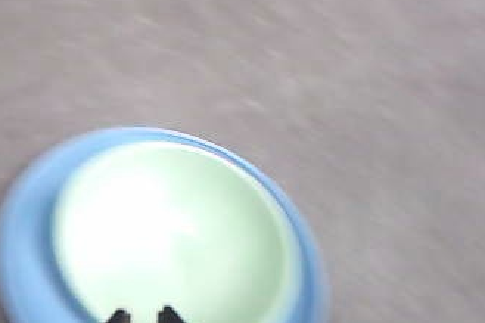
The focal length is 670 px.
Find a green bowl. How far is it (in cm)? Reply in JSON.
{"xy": [161, 224], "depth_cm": 44.4}
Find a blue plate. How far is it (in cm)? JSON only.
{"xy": [50, 322], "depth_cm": 38.2}
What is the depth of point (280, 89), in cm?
55.6
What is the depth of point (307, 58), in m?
0.587
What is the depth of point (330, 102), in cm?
55.7
